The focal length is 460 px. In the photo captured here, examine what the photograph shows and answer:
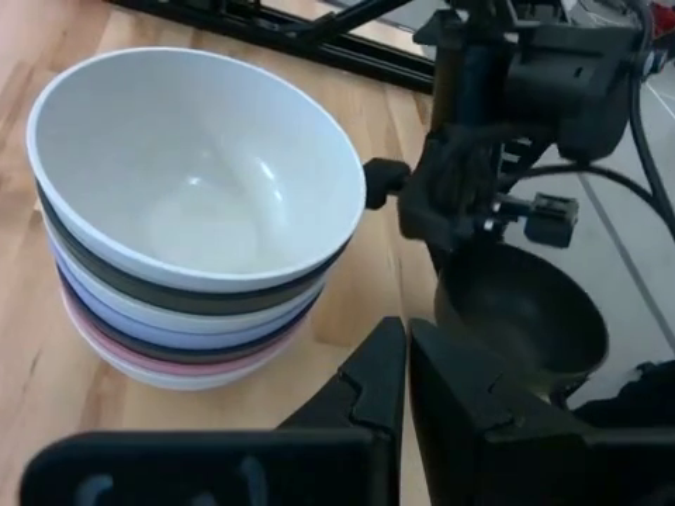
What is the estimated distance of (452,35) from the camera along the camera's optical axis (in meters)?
0.298

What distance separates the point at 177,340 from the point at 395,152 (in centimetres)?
41.8

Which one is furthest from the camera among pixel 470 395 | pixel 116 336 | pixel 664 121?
pixel 664 121

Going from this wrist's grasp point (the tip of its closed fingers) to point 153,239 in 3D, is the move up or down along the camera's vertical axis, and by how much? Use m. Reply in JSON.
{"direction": "up", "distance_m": 0.028}

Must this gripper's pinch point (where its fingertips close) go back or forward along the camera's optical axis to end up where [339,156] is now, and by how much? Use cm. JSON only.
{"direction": "forward", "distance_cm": 14.8}

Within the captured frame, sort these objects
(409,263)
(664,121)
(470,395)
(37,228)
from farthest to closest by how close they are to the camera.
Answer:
(664,121) → (409,263) → (37,228) → (470,395)

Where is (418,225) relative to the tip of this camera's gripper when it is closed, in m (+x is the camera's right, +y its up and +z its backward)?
(0.039, 0.039, -0.203)

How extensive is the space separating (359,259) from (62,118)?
28.1cm

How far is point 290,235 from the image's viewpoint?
27.9 cm

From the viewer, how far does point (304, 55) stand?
621mm

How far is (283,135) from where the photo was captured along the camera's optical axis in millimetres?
281

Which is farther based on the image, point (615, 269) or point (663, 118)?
point (663, 118)

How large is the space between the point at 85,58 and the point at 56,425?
371mm

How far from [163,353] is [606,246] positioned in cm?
235.0

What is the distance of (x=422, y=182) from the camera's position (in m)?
0.313

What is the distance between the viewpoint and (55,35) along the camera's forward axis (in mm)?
485

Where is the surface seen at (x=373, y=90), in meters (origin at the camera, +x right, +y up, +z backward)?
(0.051, 0.228, -0.640)

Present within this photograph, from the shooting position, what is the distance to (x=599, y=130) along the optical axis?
0.257 meters

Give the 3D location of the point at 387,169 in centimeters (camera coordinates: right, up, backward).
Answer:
(4.4, 7.2, -39.2)

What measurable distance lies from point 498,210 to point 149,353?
0.836 feet

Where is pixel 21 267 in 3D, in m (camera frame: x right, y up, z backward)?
(-0.223, -0.010, -0.333)

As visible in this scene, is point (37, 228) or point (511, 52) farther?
point (37, 228)

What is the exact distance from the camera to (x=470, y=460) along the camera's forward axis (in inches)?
2.36

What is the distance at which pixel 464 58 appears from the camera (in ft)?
0.969

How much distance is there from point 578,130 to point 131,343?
272mm

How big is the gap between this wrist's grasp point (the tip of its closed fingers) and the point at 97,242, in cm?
13.4

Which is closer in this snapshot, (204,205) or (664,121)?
(204,205)
